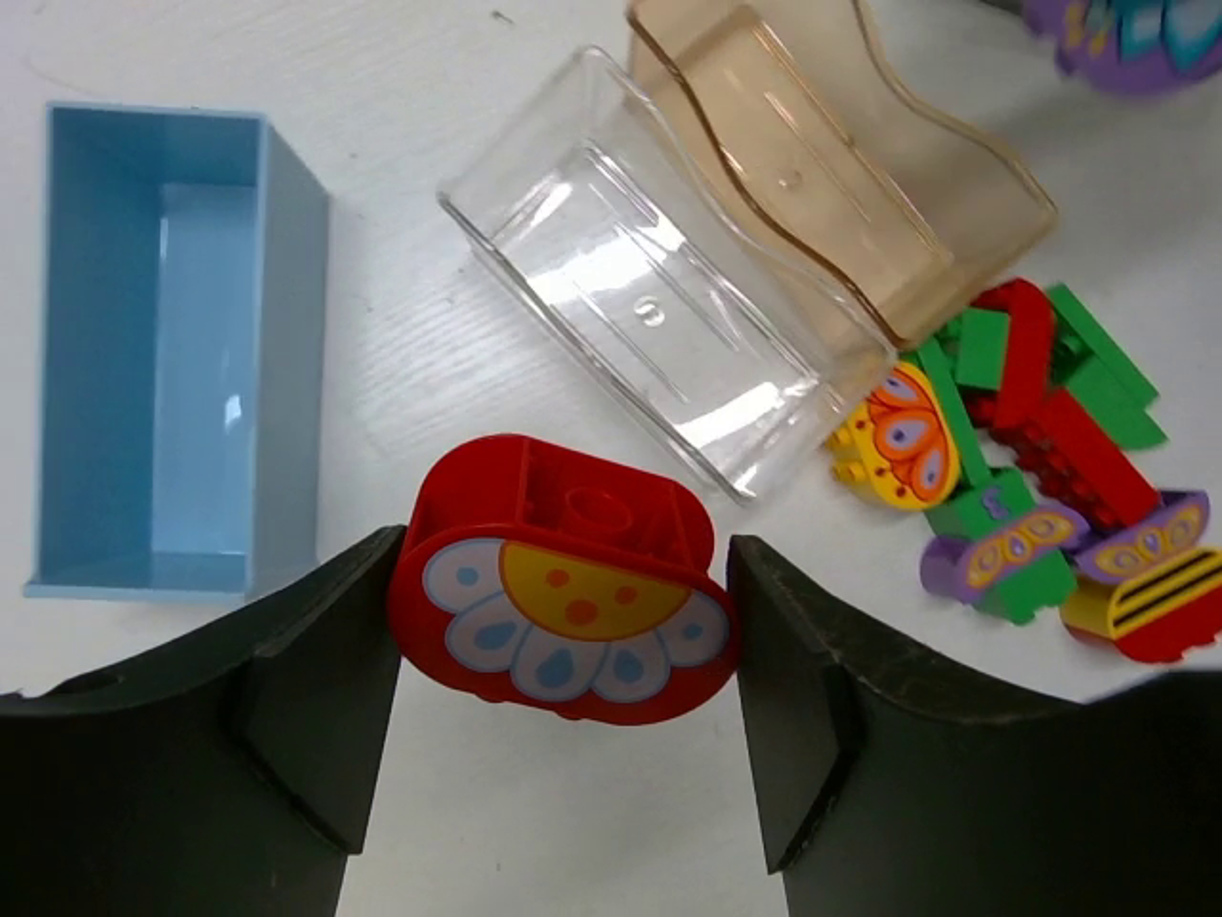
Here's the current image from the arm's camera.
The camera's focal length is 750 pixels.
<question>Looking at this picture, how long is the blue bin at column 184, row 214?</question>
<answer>Roughly 6.5in.</answer>
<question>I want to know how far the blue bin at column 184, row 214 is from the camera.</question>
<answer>12.5in or so.</answer>
